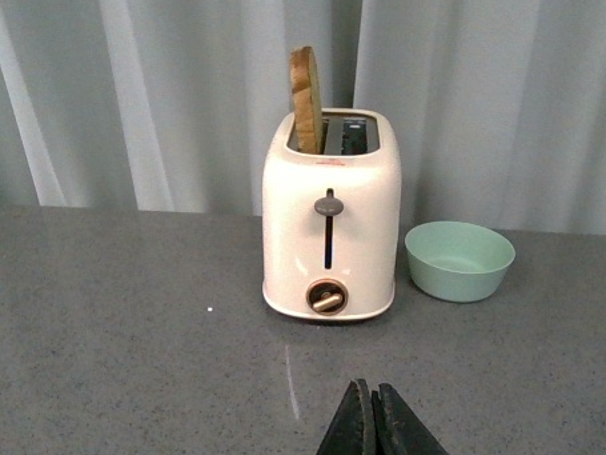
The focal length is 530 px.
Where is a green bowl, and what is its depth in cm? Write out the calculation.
Position in the image: (460, 260)
Endpoints: (409, 262), (512, 262)
Size in the image = 512 − 409 = 103 px
True size ≈ 11.4 cm
Distance from the camera = focal length × true size ÷ size in the image = 530 × 11.4 ÷ 103 = 58.7 cm
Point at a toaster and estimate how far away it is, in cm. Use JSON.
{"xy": [329, 211], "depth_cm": 43.1}
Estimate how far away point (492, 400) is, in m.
0.448
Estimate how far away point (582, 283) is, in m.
0.618
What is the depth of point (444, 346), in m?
0.510
